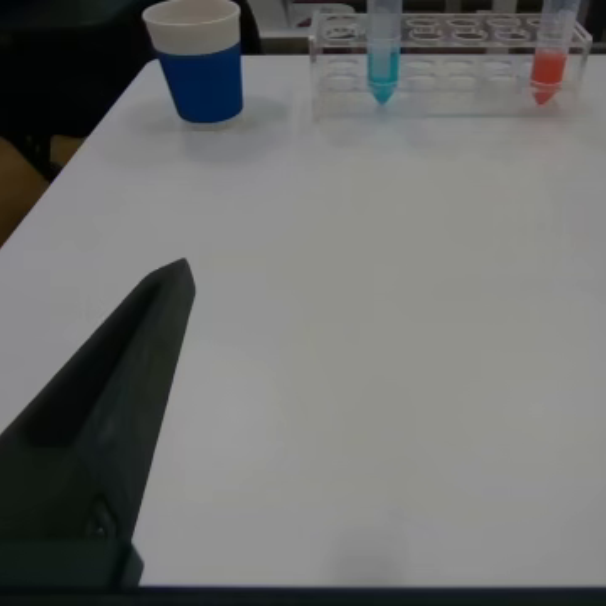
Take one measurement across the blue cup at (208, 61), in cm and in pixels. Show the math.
Actual size ~ 6.4 cm
Endpoints: (160, 63), (239, 61)
Apparent size = sqrt((239 - 160)**2 + (63 - 61)**2) = 79 px
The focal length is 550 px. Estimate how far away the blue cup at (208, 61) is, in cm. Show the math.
Depth = focal length * actual size / apparent size = 550 * 6.4 / 79 = 44.6 cm
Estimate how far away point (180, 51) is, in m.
0.43
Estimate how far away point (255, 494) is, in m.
0.24
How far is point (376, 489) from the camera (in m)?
0.24
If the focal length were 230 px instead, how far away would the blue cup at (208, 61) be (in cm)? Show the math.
Depth = focal length * actual size / apparent size = 230 * 6.4 / 79 = 18.6 cm
